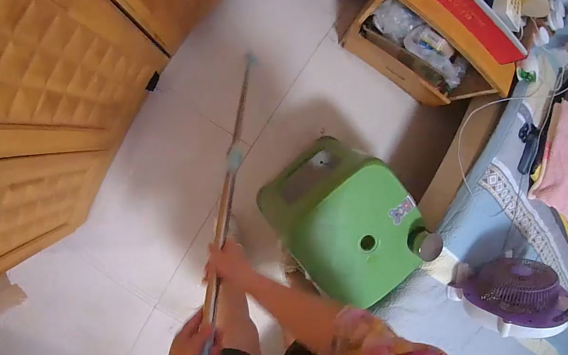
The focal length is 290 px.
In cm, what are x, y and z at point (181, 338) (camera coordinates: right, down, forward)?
(-14.8, 23.8, 36.7)

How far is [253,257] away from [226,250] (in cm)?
55.7

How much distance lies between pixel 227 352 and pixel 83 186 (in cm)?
77.6

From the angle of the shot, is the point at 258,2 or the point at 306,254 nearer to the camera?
the point at 306,254

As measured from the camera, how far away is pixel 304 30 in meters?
1.03

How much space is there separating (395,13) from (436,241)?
608 millimetres

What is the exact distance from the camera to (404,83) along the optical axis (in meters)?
0.95

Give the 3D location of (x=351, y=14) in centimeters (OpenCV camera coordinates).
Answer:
(26.7, -62.2, 97.7)

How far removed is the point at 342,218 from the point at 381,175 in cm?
13.2

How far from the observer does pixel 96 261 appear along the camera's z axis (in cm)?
100.7

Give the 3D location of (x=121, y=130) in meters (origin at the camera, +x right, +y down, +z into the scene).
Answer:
(-0.561, -0.169, 0.904)

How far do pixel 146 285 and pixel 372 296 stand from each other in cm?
90.2

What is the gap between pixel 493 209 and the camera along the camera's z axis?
0.65 meters

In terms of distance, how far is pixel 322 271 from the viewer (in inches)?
25.97

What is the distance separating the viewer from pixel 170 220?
3.415 feet

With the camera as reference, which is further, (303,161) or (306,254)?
(303,161)

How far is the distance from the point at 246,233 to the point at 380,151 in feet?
1.97

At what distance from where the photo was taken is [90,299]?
3.489 feet

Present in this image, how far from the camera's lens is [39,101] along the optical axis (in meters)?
0.42

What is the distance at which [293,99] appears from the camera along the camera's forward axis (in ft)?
3.50
